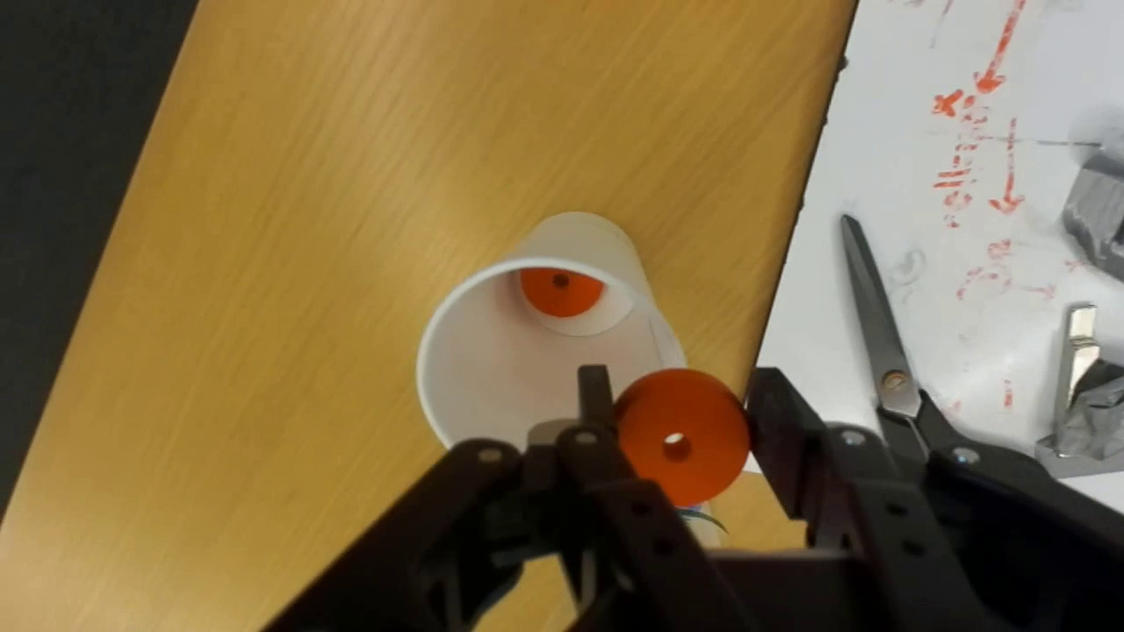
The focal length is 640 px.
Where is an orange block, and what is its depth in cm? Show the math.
Pixel: (702, 473)
Edge pixels: (633, 382), (733, 481)
Apparent span = √((733 - 633)² + (481 - 382)²) = 141 px
True span ≈ 3.6 cm
Distance from the camera = focal length × true span / apparent span = 640 × 3.6 / 141 = 16.3 cm
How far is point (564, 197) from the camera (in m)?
0.288
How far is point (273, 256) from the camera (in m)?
0.317
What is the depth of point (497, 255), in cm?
30.3
